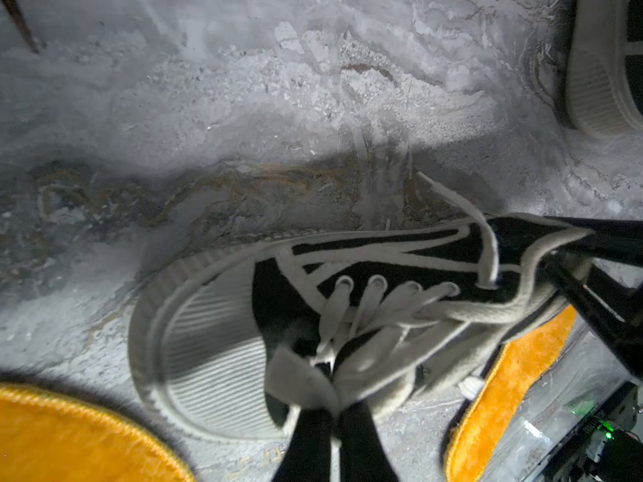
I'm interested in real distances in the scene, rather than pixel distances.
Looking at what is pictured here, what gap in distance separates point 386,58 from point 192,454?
0.234 meters

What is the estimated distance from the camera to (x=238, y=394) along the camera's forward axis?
11.5 cm

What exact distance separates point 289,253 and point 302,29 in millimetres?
108

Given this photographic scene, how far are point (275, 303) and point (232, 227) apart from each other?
0.171 ft

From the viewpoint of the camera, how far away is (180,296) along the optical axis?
0.332 ft

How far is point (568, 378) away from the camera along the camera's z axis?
292 millimetres

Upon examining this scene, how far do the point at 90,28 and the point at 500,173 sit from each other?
9.83 inches

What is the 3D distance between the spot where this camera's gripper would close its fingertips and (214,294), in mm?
53

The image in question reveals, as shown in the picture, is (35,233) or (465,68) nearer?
(35,233)

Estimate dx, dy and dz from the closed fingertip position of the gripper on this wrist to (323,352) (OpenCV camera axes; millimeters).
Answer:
(-5, -9, 0)

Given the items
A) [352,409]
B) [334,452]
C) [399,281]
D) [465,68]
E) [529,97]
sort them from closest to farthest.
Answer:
[352,409]
[399,281]
[334,452]
[465,68]
[529,97]

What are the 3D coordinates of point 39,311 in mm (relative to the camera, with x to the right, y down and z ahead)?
(-118, 27, 121)

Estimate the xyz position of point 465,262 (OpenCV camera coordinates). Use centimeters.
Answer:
(6.0, 0.8, 11.0)

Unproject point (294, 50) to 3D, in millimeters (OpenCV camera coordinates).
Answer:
(-13, -91, 134)

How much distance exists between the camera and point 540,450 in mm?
296

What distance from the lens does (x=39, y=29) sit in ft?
0.341

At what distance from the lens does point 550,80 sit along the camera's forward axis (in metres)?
0.202

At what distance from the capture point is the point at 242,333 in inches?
4.30

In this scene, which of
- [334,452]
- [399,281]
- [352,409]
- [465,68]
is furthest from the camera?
[465,68]

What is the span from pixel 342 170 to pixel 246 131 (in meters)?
0.055

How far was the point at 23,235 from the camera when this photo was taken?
4.51 inches

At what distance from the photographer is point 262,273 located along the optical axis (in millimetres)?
108

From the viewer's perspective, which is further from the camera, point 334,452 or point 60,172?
point 334,452

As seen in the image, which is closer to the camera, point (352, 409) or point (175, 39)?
point (352, 409)

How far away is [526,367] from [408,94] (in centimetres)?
26.5

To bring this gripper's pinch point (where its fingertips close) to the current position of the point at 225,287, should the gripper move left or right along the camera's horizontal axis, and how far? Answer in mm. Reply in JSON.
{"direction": "left", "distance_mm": 42}

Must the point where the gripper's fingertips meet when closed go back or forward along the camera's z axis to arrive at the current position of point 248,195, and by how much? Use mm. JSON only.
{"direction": "forward", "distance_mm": 43}
